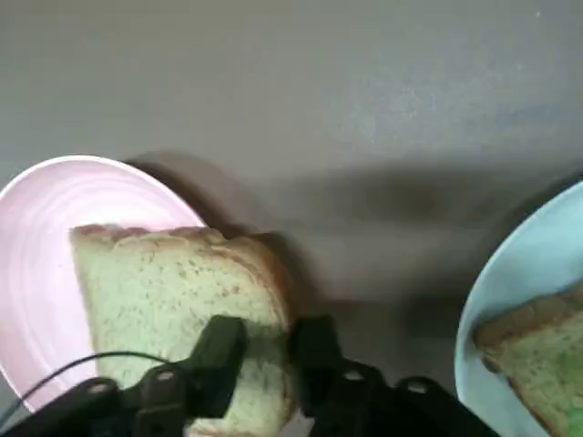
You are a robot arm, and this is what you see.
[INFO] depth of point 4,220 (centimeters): 23.1
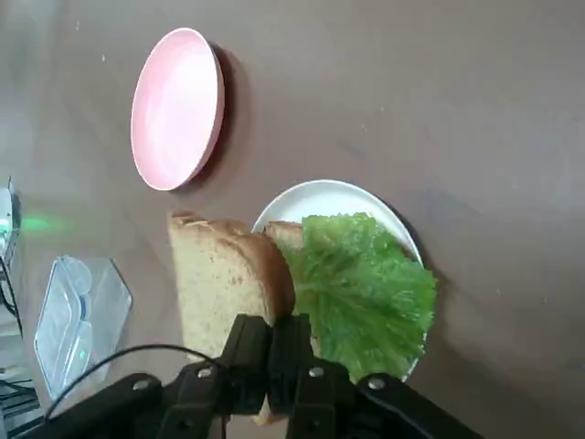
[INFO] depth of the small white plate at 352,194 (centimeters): 27.7
